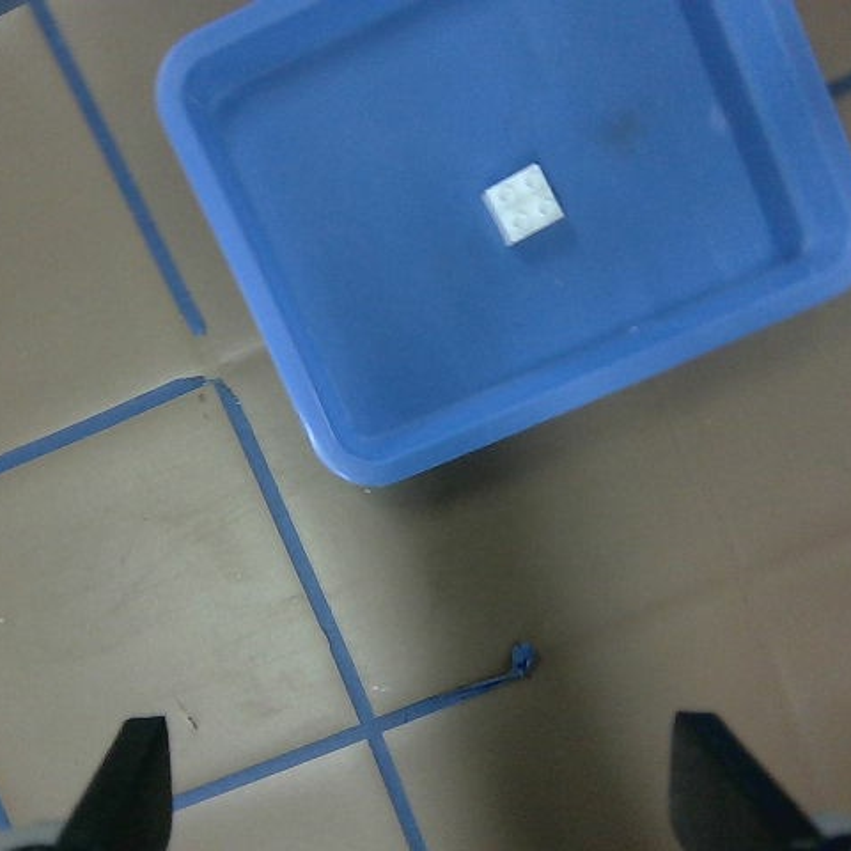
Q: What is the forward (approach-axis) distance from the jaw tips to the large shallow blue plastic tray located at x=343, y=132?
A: 334 millimeters
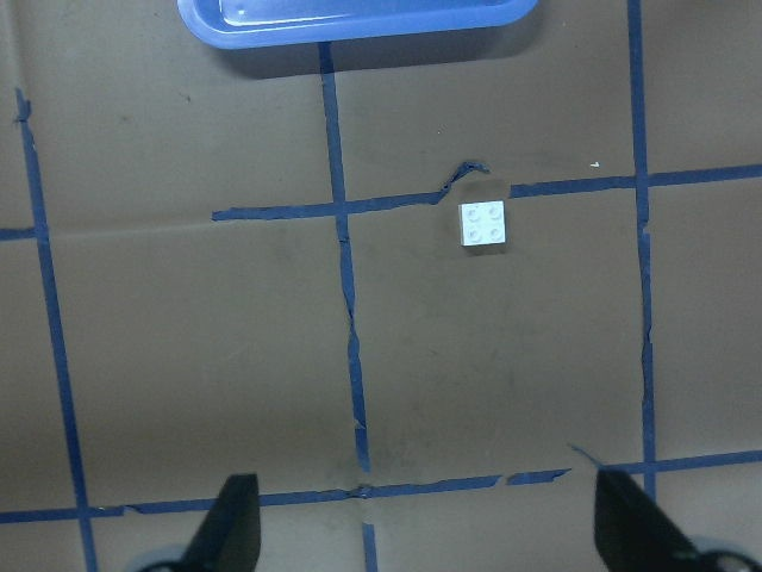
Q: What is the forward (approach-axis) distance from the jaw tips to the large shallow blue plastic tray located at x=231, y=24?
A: 285 millimeters
